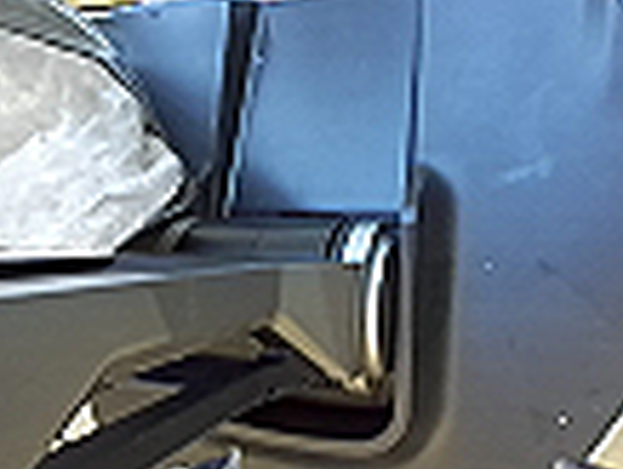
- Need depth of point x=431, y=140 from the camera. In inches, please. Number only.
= 16.6
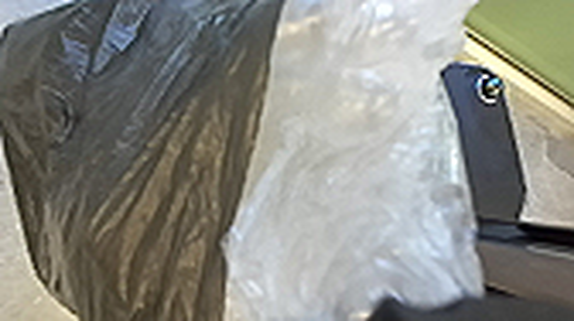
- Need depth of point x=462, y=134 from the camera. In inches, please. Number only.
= 21.5
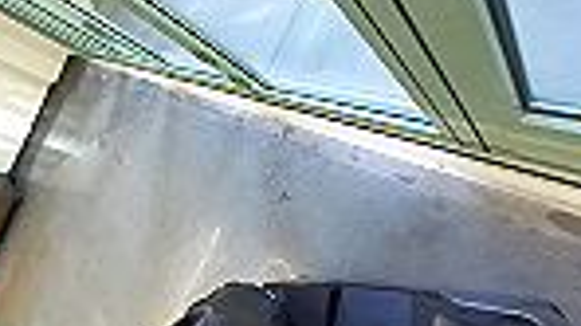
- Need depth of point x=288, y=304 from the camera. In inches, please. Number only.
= 33.4
